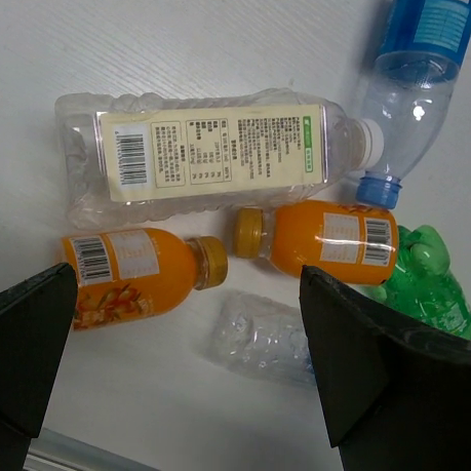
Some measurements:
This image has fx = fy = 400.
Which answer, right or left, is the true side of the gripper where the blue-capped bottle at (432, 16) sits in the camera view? Right
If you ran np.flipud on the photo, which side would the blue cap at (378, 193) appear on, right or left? Right
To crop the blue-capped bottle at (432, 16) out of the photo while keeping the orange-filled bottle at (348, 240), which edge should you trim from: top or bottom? Top
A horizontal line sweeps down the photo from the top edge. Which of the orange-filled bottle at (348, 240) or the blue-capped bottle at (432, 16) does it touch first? The blue-capped bottle
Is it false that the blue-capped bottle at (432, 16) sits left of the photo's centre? Yes
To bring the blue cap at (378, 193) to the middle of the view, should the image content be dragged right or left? Left
